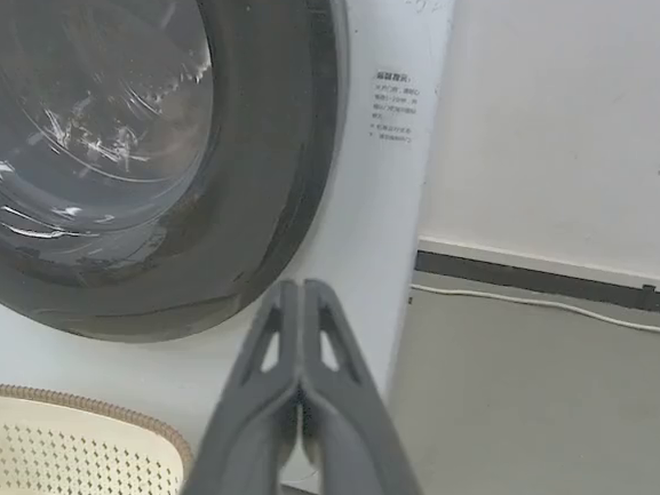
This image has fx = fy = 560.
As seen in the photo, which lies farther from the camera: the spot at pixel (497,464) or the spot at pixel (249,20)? the spot at pixel (497,464)
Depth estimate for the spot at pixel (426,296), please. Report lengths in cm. about 101.3 centimeters
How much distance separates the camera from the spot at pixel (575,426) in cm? about 78.0 centimeters
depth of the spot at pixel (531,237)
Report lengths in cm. about 99.9 centimeters
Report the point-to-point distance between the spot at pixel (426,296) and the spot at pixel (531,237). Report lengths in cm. about 20.7 centimeters
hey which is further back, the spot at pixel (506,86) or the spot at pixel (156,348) the spot at pixel (506,86)
